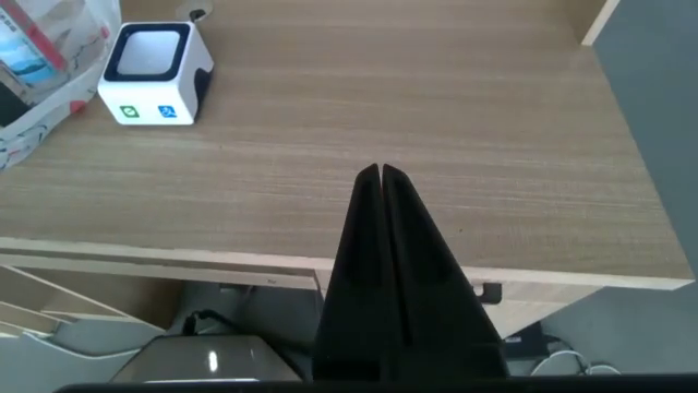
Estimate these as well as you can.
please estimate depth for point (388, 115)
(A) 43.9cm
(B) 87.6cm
(A)
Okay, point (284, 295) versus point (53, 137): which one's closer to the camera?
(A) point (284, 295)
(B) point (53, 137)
(B)
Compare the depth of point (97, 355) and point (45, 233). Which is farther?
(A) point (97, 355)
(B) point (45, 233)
(A)
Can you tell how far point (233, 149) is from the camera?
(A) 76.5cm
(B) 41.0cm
(B)
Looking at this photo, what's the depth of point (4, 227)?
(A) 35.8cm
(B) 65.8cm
(A)
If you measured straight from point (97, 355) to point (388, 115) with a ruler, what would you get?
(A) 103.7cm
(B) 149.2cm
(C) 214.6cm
(A)
